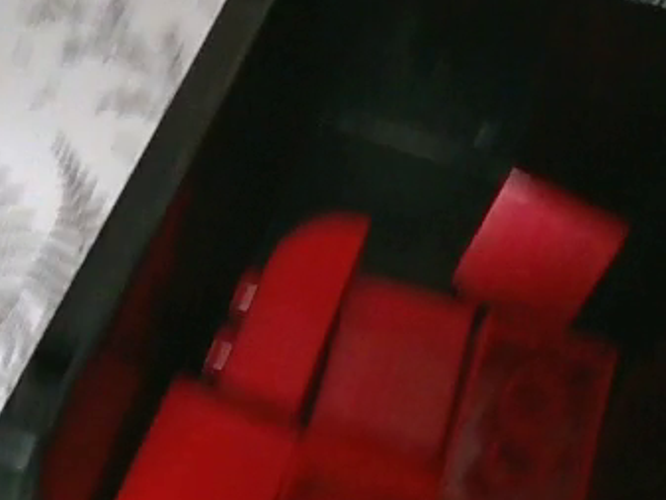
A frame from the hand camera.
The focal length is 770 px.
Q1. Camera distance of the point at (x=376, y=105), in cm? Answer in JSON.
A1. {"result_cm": 22.7}

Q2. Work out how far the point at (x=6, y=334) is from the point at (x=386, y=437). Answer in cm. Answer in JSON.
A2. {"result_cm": 11.1}

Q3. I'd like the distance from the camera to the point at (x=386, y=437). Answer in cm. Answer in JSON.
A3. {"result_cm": 17.8}

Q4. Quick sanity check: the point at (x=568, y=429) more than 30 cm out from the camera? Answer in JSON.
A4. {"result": false}

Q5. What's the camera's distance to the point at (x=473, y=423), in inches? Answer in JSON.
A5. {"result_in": 7.1}

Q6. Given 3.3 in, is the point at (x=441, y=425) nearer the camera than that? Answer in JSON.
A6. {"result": false}

